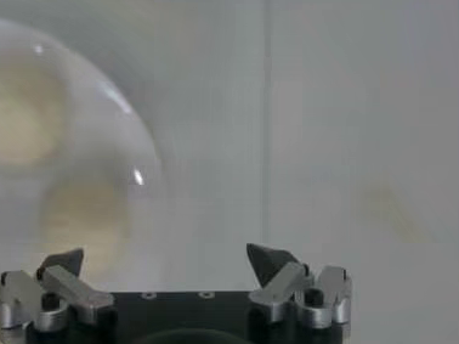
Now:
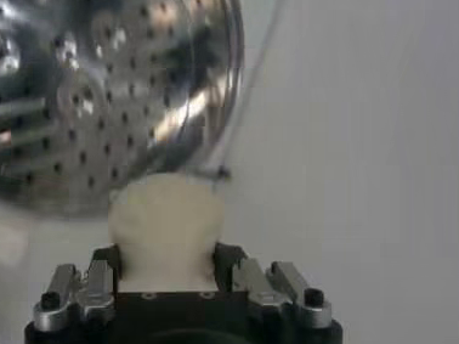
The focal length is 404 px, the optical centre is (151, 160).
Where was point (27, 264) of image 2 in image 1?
[158, 41]
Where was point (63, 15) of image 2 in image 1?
out of view
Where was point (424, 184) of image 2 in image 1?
out of view
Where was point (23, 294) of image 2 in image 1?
[165, 76]
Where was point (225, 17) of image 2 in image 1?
out of view
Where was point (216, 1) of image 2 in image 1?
out of view
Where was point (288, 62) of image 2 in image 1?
out of view
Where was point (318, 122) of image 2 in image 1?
out of view
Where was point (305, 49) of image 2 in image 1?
out of view
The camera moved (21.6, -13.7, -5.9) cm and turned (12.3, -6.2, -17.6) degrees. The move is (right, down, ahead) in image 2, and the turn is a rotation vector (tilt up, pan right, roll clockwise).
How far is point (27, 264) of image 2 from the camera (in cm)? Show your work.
Same point in image 1: (158, 41)
Lens distortion: small
Without the rotation = (158, 41) rotated by (-12.3, 6.2, 17.6) degrees = (222, 143)
Shift in x = 222 - 27 = 195 px
Pixels from centre = 222 - 151 = 71 px
Depth = (focal length * move right - pixels from centre * move ahead) / shift = (404 * 21.6 - 71 * (-5.9)) / 195 = (8726.4 - (-418.9)) / 195 = 9145.3 / 195 = 46.9 cm
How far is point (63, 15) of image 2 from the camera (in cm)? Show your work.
Same point in image 1: out of view, so can't triangulate
Depth by eye ≈ 35.2 cm
